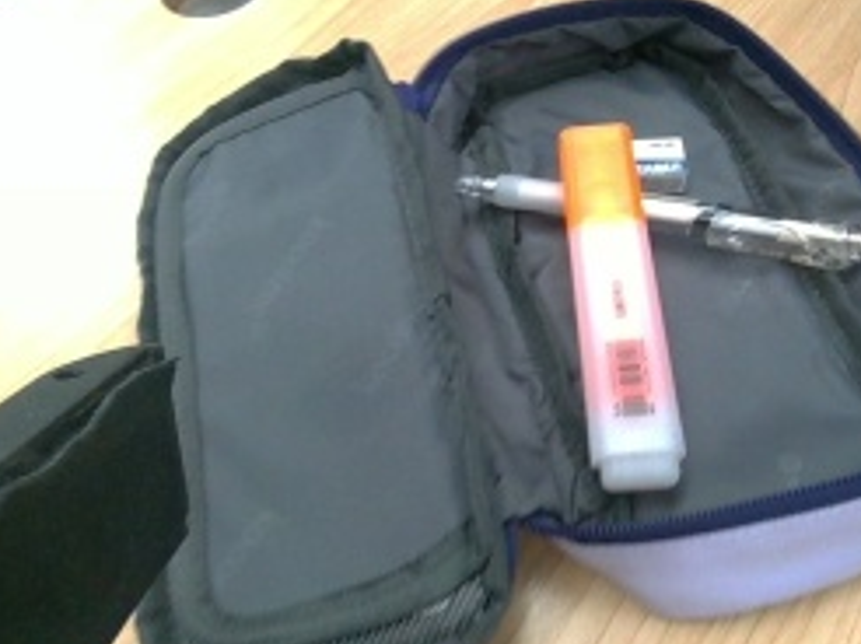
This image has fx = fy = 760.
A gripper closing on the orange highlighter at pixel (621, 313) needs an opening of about 2.4 cm.
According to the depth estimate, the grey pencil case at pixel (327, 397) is 21.6 cm from the camera.
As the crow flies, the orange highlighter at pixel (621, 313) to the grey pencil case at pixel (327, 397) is 8.7 cm.
